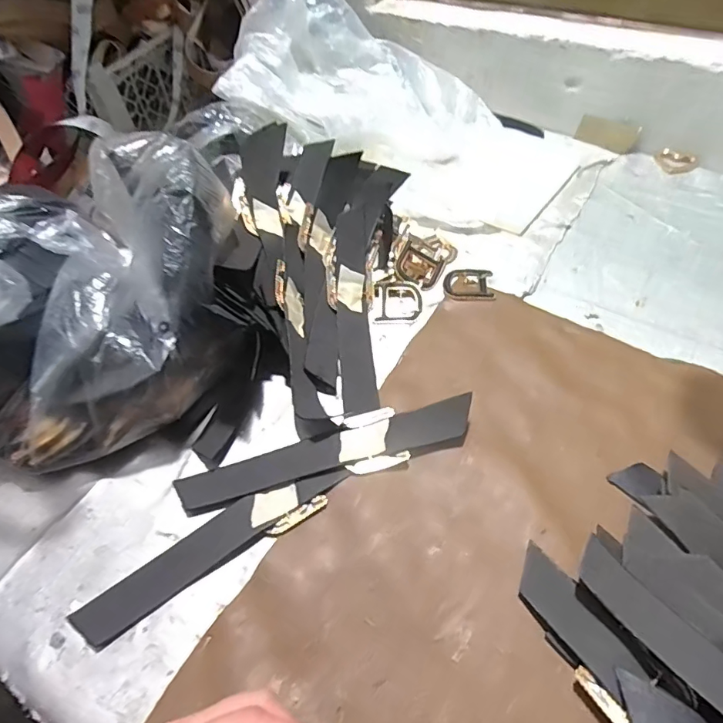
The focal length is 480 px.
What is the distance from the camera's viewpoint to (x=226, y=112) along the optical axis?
1.752 feet

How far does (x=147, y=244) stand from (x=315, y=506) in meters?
0.227

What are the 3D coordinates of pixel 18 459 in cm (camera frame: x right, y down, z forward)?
(-25.6, 7.3, 36.0)

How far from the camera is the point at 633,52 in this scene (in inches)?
22.19

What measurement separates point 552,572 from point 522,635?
1.67 inches

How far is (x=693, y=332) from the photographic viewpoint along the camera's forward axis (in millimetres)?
439

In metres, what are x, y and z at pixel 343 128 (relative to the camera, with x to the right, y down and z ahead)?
(-0.021, -0.270, 0.557)

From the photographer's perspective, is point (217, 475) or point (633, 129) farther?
point (633, 129)

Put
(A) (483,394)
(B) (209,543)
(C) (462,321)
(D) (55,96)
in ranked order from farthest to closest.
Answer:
1. (D) (55,96)
2. (C) (462,321)
3. (A) (483,394)
4. (B) (209,543)

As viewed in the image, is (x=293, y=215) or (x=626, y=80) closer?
(x=293, y=215)

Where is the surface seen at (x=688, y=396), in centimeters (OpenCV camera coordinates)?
(27.1, 2.9, 39.8)

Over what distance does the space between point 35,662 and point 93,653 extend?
35mm

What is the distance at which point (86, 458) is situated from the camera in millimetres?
370

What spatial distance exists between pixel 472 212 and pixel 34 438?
1.548 ft

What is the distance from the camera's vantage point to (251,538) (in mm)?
333

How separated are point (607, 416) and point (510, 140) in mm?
392

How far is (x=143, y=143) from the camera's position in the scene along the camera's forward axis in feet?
1.241

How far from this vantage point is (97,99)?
0.567 meters

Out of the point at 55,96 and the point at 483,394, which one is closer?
the point at 483,394

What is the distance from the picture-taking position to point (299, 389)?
1.281ft

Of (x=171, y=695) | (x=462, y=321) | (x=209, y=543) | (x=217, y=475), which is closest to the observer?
(x=171, y=695)

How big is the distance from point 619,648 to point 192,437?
32.5cm

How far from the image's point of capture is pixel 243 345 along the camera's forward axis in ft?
1.369
